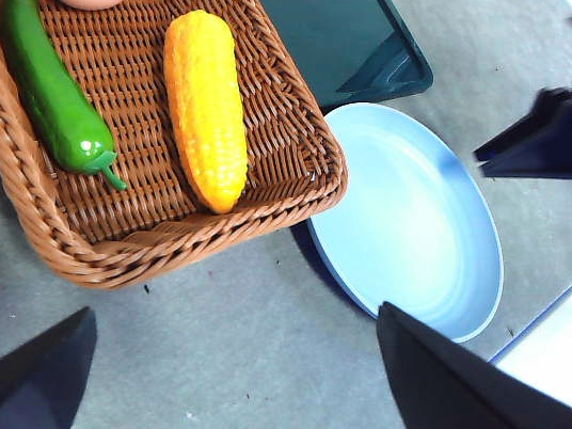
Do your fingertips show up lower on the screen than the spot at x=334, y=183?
yes
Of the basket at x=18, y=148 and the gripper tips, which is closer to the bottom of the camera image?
the gripper tips
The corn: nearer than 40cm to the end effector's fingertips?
yes
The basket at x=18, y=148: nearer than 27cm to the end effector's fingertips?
yes
